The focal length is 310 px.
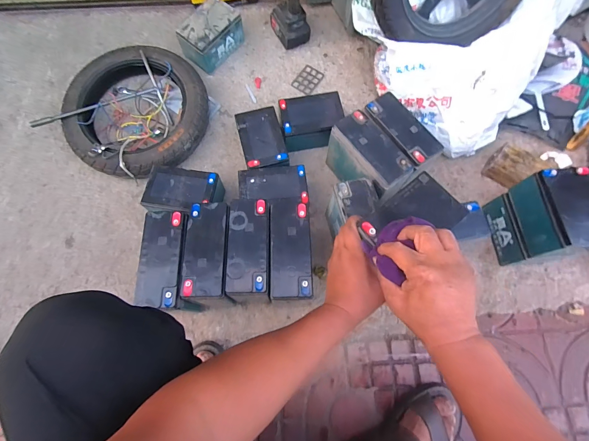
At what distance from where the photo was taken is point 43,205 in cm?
77.1

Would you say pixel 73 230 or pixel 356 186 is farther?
pixel 73 230

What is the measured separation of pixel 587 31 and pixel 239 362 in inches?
49.91

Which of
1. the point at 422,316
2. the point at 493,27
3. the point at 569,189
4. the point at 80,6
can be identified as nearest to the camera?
the point at 422,316

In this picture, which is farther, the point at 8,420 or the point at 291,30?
the point at 291,30

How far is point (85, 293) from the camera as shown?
327 millimetres

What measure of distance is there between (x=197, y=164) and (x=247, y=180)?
0.20 meters

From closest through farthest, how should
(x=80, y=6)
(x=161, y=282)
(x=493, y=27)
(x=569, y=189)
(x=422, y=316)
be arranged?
(x=422, y=316) → (x=161, y=282) → (x=569, y=189) → (x=493, y=27) → (x=80, y=6)

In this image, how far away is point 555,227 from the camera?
58.5cm

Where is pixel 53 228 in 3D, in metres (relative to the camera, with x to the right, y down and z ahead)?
(-0.577, 0.018, 0.735)

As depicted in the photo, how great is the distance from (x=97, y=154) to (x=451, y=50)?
2.758 ft

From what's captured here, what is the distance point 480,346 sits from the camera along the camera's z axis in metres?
0.35

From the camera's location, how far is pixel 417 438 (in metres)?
0.58

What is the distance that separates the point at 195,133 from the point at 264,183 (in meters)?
0.24

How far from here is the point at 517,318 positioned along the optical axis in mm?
745

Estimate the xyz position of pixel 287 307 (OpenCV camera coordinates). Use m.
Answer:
(-0.016, 0.190, 0.692)

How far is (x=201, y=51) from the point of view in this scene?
786 millimetres

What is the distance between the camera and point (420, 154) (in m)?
0.63

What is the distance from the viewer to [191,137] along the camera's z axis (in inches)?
30.02

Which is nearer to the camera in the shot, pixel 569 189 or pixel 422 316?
pixel 422 316

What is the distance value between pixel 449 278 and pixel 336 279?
15.6 cm

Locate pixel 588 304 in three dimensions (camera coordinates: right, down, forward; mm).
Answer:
(688, 195, 759)

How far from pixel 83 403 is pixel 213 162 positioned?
0.63m
